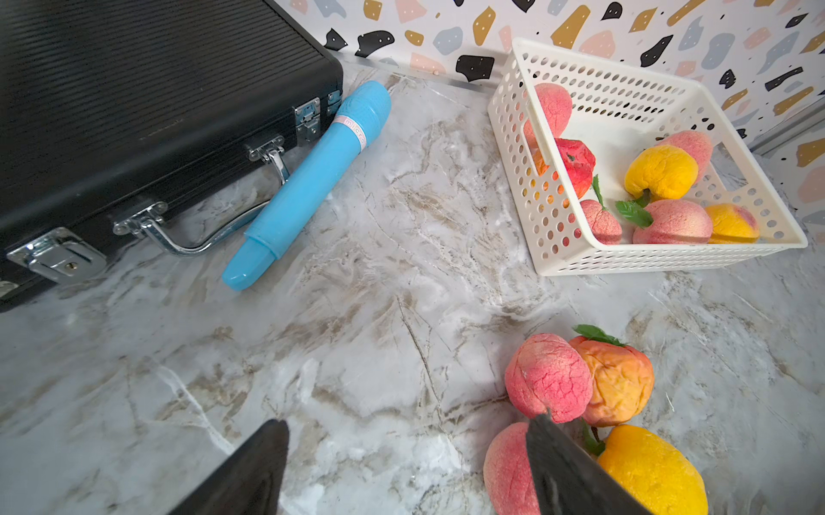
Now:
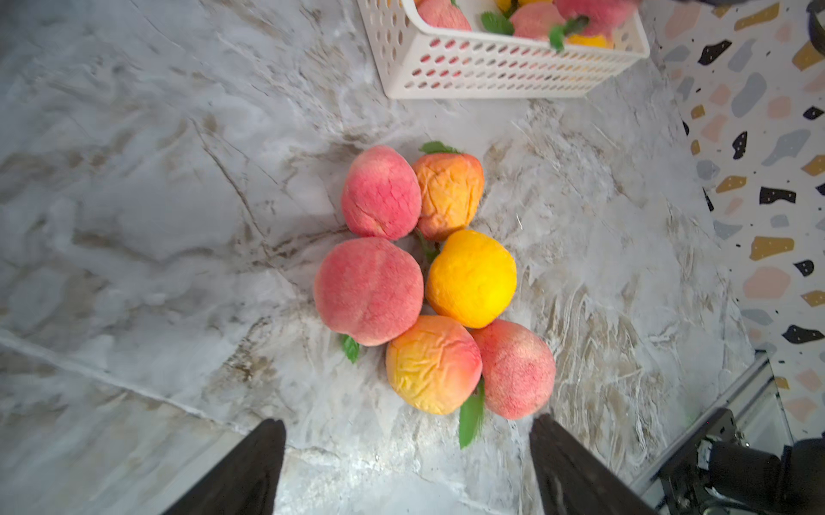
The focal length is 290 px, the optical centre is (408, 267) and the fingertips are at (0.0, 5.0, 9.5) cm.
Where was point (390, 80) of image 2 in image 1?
[544, 263]
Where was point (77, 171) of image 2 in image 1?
[323, 337]
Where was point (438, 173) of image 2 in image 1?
[607, 366]
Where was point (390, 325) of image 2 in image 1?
out of view
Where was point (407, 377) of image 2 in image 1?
out of view
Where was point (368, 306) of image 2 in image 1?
out of view
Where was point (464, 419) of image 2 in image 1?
out of view
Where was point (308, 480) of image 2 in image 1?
out of view
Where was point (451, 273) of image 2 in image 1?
[631, 481]
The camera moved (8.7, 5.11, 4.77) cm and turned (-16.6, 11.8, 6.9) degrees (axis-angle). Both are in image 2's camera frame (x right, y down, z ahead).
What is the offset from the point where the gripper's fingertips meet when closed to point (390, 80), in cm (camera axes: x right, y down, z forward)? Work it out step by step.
Same point in image 1: (544, 263)
Lens distortion: small, but non-square pixels can throw off triangulation
Depth ≈ 25.8 cm
Right of the camera ≈ -1.6 cm
Down from the camera ≈ -15.6 cm
From the fingertips = (right, down, depth) − fingertips = (-1.6, -15.6, 25.8) − (0.0, 5.0, 9.5) = (-1.6, -20.6, 16.3) cm
Is that point where the fingertips would close? no
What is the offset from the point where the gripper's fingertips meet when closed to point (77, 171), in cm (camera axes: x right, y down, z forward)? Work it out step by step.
Same point in image 1: (323, 337)
Lens distortion: small
With the camera's turn undone = (323, 337) rotated by (16.6, -11.8, -6.9) degrees = (262, 268)
Parallax in x = 262 − 77 = 185 px
Pixels from centre = 262 − 408 = -146 px
Depth = (focal length × move right − pixels from centre × move ahead) / parallax = (290 × 8.7 − (-146) × 4.77) / 185 = (2523 − (-696.42)) / 185 = 3219.42 / 185 = 17.4 cm
Right of the camera ≈ -19.8 cm
Down from the camera ≈ -5.5 cm
From the fingertips = (right, down, depth) − fingertips = (-19.8, -5.5, 17.4) − (0.0, 5.0, 9.5) = (-19.8, -10.5, 7.9) cm
Is that point where the fingertips would close? no
